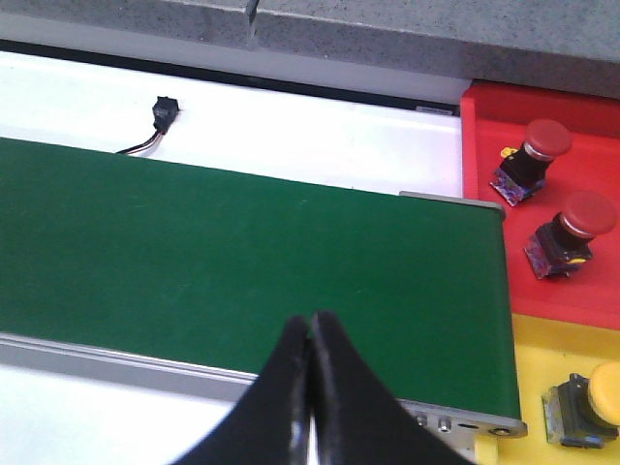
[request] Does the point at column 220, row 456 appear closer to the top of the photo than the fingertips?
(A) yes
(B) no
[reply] B
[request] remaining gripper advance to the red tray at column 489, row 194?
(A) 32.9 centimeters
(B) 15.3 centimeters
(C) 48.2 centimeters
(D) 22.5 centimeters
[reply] A
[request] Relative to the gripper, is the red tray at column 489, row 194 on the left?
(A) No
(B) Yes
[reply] A
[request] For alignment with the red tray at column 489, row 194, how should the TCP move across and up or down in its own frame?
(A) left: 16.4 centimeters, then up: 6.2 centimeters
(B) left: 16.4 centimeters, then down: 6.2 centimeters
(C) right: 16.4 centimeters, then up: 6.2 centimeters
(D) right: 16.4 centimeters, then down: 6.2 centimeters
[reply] D
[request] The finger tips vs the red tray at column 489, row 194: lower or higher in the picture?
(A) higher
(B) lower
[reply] B
